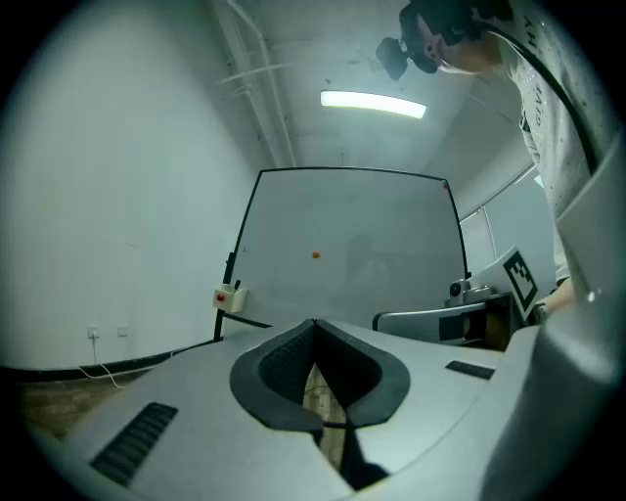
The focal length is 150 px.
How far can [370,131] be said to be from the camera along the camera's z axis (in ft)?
6.99

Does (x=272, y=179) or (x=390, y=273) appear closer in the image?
(x=390, y=273)

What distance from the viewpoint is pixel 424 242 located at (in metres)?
0.68

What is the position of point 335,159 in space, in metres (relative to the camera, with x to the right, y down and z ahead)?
(0.479, -1.912, 2.854)

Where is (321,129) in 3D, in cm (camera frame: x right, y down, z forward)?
(14.2, -219.0, 226.2)

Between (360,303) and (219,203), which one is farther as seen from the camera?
(219,203)

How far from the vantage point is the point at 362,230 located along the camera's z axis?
29.14 inches

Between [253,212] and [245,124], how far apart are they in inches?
84.45

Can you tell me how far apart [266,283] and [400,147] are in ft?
10.65

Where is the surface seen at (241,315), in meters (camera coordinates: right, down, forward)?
(-0.380, 0.348, 0.693)

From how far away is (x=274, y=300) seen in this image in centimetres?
69.4

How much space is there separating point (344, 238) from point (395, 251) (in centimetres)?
26.8

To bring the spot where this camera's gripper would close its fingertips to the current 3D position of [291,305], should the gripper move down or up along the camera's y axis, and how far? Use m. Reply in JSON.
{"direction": "down", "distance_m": 0.217}

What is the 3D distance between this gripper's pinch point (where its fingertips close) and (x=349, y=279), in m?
0.60

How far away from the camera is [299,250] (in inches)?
29.61

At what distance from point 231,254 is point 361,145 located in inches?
116.67

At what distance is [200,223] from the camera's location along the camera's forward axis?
5.030ft

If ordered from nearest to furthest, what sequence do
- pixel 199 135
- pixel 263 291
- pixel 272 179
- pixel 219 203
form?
pixel 263 291 < pixel 272 179 < pixel 199 135 < pixel 219 203

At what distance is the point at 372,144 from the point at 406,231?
2.60m

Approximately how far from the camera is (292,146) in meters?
2.65

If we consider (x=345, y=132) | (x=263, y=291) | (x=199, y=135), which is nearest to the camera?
(x=263, y=291)

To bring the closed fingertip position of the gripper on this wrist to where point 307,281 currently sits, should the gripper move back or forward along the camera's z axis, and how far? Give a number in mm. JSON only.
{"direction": "forward", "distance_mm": 593}

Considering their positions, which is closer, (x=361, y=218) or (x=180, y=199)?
(x=361, y=218)

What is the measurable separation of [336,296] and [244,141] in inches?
103.17

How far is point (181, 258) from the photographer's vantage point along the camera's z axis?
4.381 ft

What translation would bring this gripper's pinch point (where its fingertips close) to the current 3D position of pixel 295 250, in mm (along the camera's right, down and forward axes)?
(-99, -45, 645)

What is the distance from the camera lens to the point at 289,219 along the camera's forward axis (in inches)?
32.04
